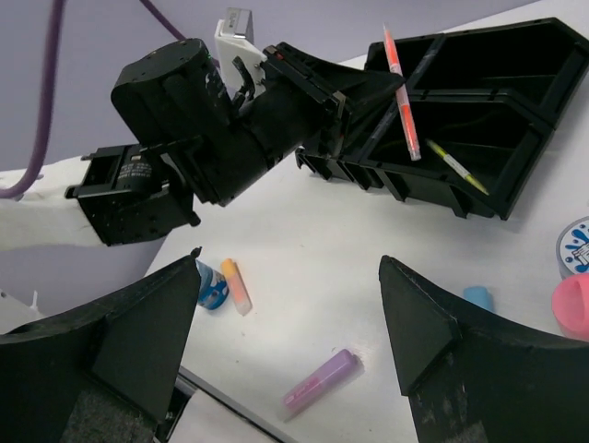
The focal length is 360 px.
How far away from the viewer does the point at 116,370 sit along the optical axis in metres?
0.086

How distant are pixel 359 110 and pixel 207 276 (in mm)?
391

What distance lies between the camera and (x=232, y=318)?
576mm

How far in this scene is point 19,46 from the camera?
27.13 inches

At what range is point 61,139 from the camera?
743 millimetres

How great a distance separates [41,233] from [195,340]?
368 mm

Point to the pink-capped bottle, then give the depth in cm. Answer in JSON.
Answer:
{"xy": [572, 309], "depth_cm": 21.2}

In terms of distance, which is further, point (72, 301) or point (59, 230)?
point (72, 301)

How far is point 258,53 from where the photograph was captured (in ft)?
1.020

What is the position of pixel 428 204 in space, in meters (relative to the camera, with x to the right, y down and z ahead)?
(0.174, -0.022, 0.466)

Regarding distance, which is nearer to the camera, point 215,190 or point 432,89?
point 215,190

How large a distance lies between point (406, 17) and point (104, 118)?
0.660m

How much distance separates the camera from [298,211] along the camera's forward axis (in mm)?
617

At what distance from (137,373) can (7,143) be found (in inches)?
31.03

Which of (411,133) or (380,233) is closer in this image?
(411,133)

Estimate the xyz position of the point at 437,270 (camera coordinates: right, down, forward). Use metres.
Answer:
(0.164, 0.057, 0.412)

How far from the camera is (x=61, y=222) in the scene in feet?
0.917

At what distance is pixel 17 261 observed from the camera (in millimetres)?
697
